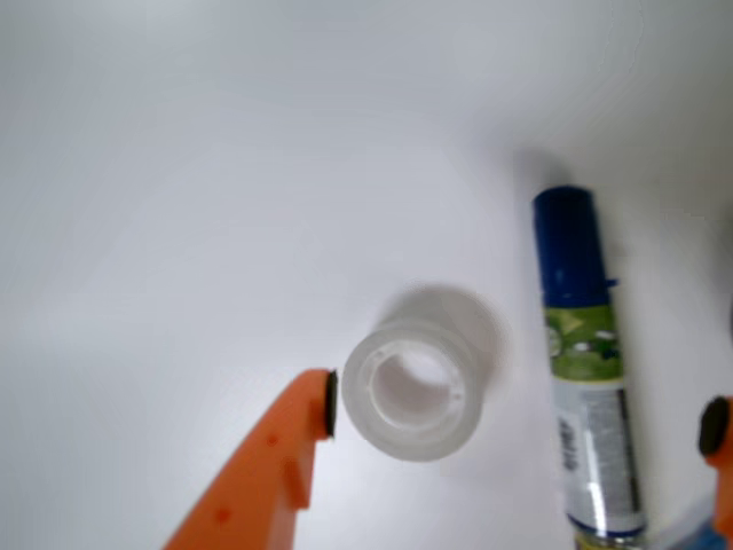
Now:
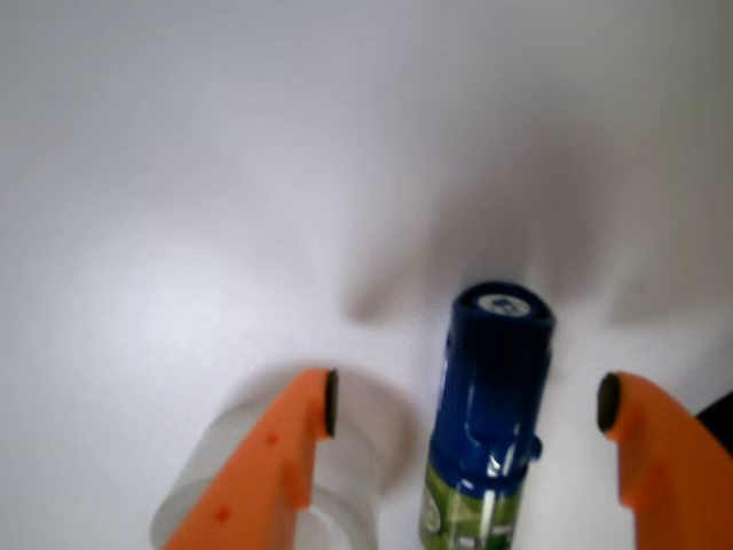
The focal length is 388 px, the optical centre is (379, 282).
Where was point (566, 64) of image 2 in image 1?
[571, 68]
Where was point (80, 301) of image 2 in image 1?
[329, 247]
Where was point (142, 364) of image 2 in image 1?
[359, 281]
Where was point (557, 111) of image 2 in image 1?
[573, 90]
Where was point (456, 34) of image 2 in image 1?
[510, 71]
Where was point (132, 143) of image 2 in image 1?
[360, 157]
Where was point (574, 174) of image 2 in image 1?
[593, 118]
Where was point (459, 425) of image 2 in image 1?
[555, 259]
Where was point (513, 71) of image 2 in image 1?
[543, 78]
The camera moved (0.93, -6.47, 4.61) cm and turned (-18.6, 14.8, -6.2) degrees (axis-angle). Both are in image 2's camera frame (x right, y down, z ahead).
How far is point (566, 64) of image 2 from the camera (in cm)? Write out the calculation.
In image 1: (571, 68)
Lens distortion: small
With the camera's turn undone = (571, 68) rotated by (18.6, -14.8, 6.2) degrees = (521, -77)
Disparity in y = -77 - 64 = -141 px
Pixels from centre = -77 - 282 = -359 px
Depth = (focal length · move down - pixels from centre · move ahead) / disparity = (388 · (-6.47) - (-359) · 4.61) / (-141) = (-2510.36 - (-1654.99)) / (-141) = -855.37 / (-141) = 6.1 cm
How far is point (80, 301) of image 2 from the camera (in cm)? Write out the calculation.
In image 1: (329, 247)
Lens distortion: small
With the camera's turn undone = (329, 247) rotated by (18.6, -14.8, 6.2) degrees = (223, 90)
Disparity in y = 90 - 301 = -211 px
Pixels from centre = 90 - 282 = -192 px
Depth = (focal length · move down - pixels from centre · move ahead) / disparity = (388 · (-6.47) - (-192) · 4.61) / (-211) = (-2510.36 - (-885.12)) / (-211) = -1625.24 / (-211) = 7.7 cm
